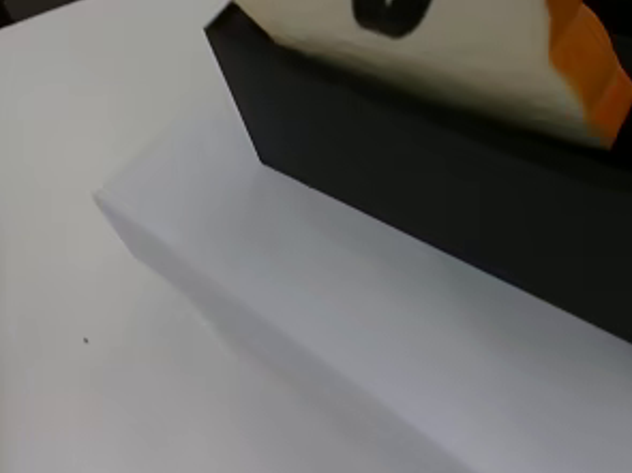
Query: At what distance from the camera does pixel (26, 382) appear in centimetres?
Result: 37.6
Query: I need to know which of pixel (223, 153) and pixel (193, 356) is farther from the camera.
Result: pixel (193, 356)
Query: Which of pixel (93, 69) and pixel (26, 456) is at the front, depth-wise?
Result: pixel (26, 456)
